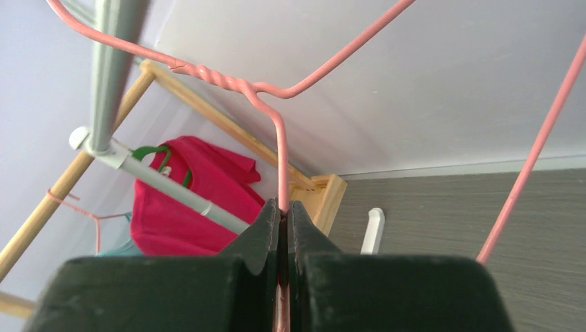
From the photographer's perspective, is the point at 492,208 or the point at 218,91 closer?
the point at 492,208

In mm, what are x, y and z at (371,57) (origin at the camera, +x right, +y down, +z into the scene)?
(131, -179, 474)

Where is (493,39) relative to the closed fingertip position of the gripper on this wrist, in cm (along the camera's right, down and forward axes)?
(25.8, -18.0, 21.9)

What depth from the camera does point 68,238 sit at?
0.69 meters

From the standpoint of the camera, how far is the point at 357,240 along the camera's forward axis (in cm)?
68.5

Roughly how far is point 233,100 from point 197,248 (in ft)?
1.31

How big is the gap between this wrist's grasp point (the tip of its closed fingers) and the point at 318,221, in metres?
0.64

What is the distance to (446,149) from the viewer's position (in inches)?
22.75

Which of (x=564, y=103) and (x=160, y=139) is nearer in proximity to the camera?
(x=564, y=103)

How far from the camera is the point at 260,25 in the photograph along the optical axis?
520mm

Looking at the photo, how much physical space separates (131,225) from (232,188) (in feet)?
0.93

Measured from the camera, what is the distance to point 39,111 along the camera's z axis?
0.67 m

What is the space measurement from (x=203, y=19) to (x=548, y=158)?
25.25 inches

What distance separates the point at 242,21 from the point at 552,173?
1.832 ft

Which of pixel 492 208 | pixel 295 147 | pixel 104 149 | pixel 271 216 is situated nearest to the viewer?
pixel 271 216

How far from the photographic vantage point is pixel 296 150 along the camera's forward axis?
2.894 ft

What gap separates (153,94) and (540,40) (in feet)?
2.61

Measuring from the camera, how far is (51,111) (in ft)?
2.23

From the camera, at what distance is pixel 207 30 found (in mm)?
593

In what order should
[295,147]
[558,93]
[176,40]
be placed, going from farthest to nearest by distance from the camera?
[295,147] > [176,40] > [558,93]

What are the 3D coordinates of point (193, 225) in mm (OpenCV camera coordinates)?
(-197, 113, 610)

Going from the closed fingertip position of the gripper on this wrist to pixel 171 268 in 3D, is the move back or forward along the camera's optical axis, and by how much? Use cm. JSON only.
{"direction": "back", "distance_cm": 11.6}

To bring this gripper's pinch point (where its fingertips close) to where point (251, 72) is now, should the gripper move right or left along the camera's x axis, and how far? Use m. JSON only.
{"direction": "left", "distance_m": 0.080}

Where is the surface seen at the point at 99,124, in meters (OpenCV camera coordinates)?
(-0.173, -0.042, 0.271)

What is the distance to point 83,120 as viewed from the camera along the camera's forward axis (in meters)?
0.71

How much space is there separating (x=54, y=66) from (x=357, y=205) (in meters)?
0.79
